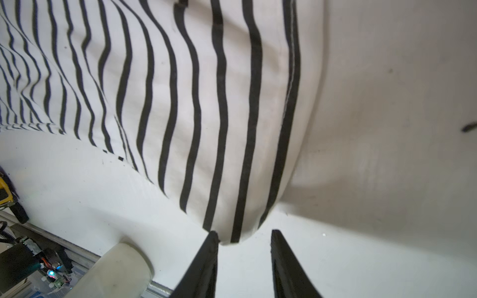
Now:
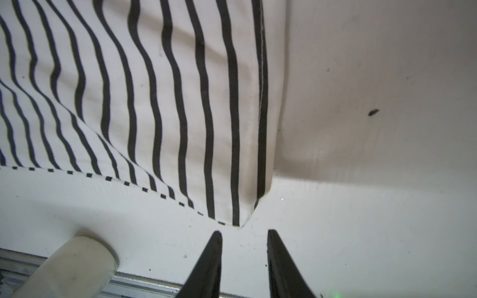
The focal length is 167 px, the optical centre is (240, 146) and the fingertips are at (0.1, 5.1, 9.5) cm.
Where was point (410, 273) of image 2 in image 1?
out of view
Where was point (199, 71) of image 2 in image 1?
[215, 51]
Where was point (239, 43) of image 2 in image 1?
[263, 21]
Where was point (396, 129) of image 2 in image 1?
out of view
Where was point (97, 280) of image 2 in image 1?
[133, 289]
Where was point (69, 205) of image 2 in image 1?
[114, 214]
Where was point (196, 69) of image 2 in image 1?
[212, 49]
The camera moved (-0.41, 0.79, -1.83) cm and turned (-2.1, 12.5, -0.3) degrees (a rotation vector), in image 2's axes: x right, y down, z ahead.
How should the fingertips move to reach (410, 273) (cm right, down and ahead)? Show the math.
Same point in image 1: out of view, so can't triangulate
Estimated depth ≈ 14.3 cm
Right of the camera ≈ 14.5 cm
Down from the camera ≈ 10.2 cm
Offset = (right, down, depth) - fingertips = (14.5, 10.2, 14.3) - (0.1, 5.1, 9.5) = (14.4, 5.1, 4.8) cm
Is that point where the fingertips would close? no
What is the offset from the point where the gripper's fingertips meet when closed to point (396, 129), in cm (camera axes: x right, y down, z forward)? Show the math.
Same point in image 1: out of view, so can't triangulate
Estimated depth ≈ 10.4 cm
Right of the camera = (x - centre x) · depth / focal length = (396 - 240) · 10.4 / 167 = 9.7 cm
Down from the camera = (y - centre y) · depth / focal length = (129 - 146) · 10.4 / 167 = -1.1 cm
Offset = (right, down, depth) - fingertips = (9.7, -1.1, 10.4) - (0.1, 5.1, 9.5) = (9.6, -6.2, 0.9) cm
Is that point where the fingertips would close? no
